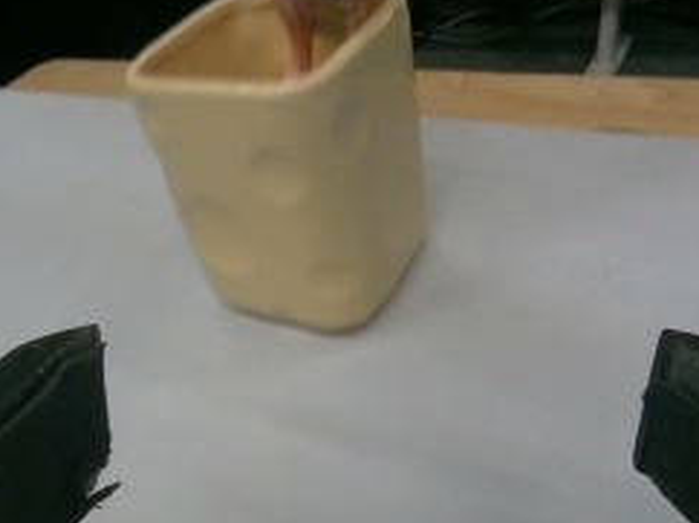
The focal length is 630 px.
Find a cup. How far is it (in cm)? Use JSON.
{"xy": [298, 166], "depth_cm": 19.8}
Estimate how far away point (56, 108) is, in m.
0.493
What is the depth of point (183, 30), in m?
0.235
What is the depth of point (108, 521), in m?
0.222
